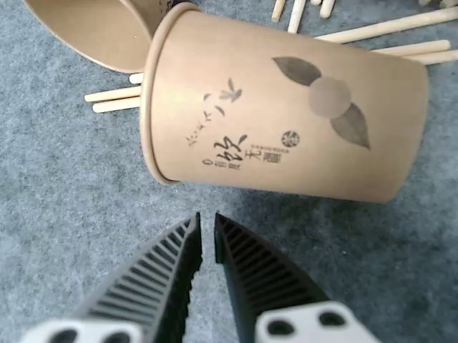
(1) Does the tan printed cup fit in 3cm of space side to side?
Solution: no
(2) Camera-to-tan printed cup range? I need it in centimeters. Round it.
Solution: 9cm
(3) Can u tell how long the tan printed cup is
I need it in centimeters. Round it.
Solution: 8cm
